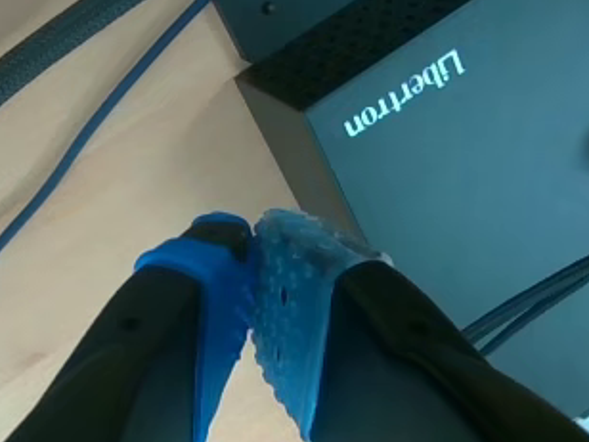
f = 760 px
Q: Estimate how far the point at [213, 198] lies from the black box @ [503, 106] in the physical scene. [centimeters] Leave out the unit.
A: 14.2
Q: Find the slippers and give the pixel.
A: no slippers in this image
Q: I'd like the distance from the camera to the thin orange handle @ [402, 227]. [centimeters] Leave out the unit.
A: no thin orange handle visible
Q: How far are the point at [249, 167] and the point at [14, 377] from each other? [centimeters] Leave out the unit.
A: 16.1
